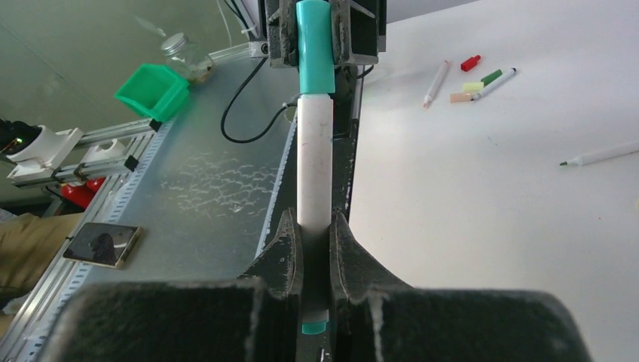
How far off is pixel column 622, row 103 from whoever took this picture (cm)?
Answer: Roughly 40.5 cm from the viewpoint.
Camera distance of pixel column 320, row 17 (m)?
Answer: 0.105 m or so.
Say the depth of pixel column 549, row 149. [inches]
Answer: 15.9 in from the camera.
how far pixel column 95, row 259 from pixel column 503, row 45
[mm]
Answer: It comes to 787 mm.
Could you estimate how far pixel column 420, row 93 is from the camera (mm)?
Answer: Close to 543 mm.
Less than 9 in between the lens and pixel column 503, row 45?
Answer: No
